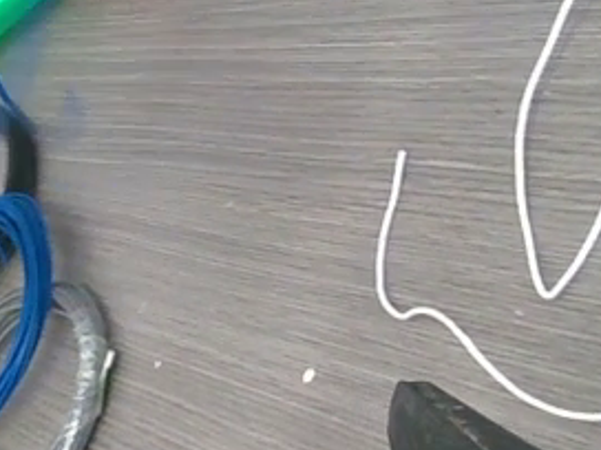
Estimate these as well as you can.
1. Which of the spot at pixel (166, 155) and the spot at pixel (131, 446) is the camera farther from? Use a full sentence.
Of the pair the spot at pixel (166, 155) and the spot at pixel (131, 446), the one farther out is the spot at pixel (166, 155).
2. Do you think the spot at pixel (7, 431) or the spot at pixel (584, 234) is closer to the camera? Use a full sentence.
Of the spot at pixel (7, 431) and the spot at pixel (584, 234), the lower depth value goes to the spot at pixel (584, 234).
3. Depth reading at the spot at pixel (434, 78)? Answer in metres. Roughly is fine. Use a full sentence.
The spot at pixel (434, 78) is at a depth of 0.35 m.
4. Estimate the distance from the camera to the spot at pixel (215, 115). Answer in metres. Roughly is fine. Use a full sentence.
The camera sees the spot at pixel (215, 115) at a depth of 0.42 m.
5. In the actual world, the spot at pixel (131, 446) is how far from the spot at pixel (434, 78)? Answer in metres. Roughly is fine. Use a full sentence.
The direct distance between the spot at pixel (131, 446) and the spot at pixel (434, 78) works out to 0.20 m.
